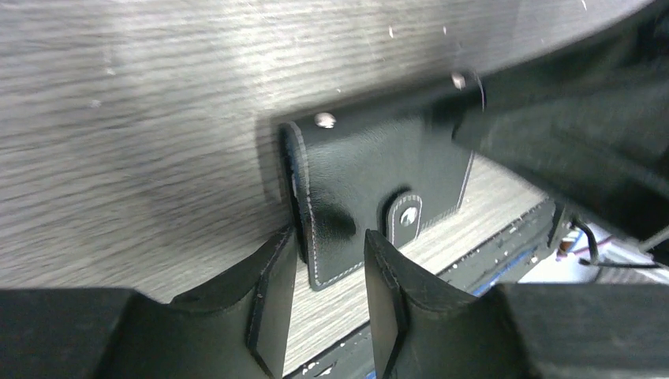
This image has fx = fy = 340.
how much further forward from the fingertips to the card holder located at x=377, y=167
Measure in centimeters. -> 1.9 cm.
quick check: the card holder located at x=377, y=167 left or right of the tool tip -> Right.
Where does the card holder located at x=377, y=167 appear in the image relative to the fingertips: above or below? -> Above.
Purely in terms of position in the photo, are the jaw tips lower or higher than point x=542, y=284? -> Higher.
